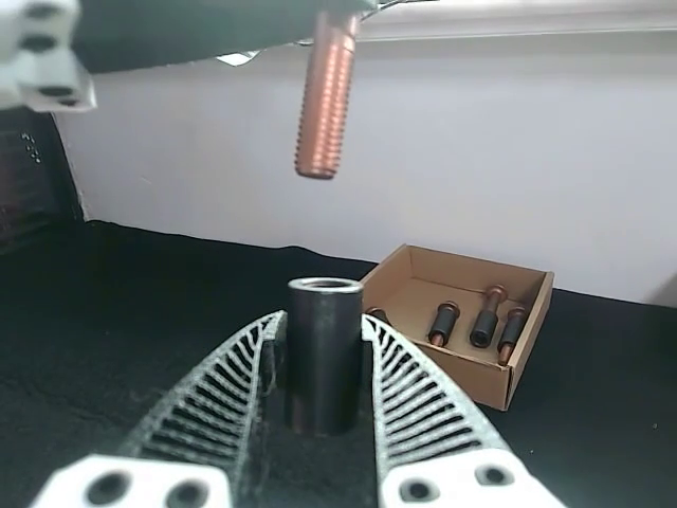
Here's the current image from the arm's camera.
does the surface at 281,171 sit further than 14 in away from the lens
Yes.
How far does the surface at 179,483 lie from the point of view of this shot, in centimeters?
About 7.4 cm.
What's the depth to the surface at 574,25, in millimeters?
About 377 mm.
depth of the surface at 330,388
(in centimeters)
About 12.2 cm.
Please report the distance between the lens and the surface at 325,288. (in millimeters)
About 122 mm.
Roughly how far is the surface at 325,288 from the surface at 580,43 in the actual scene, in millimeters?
About 387 mm.
